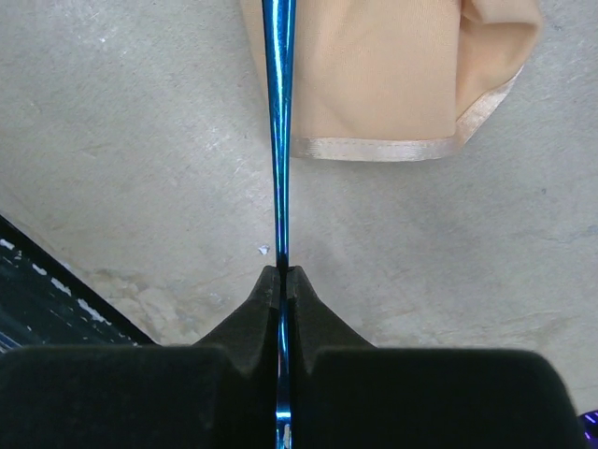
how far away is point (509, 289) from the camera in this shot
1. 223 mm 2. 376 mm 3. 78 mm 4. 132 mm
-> 1.
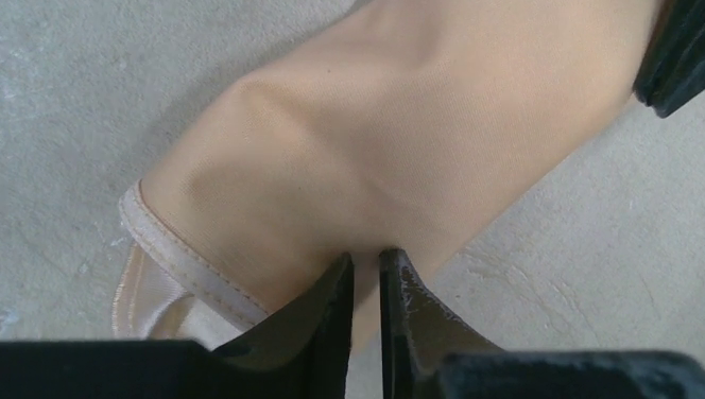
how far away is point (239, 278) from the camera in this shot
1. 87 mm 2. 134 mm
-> 2.
